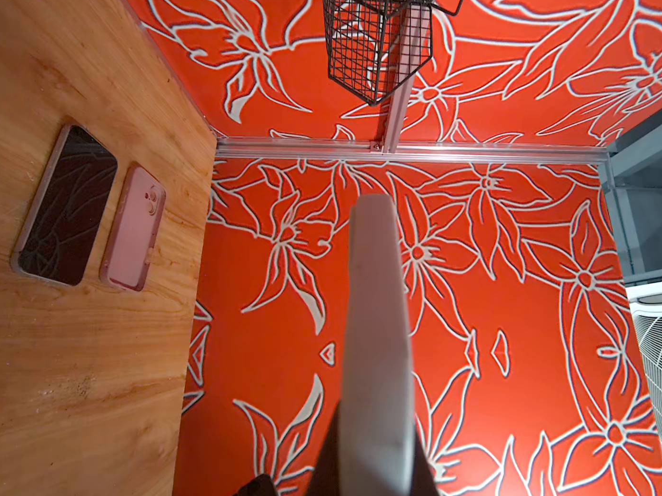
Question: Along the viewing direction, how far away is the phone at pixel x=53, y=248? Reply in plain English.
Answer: The z-distance from the camera to the phone at pixel x=53, y=248 is 30.6 cm.

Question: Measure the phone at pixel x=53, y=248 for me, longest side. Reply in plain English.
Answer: The longest visible dimension of the phone at pixel x=53, y=248 is 14.6 cm.

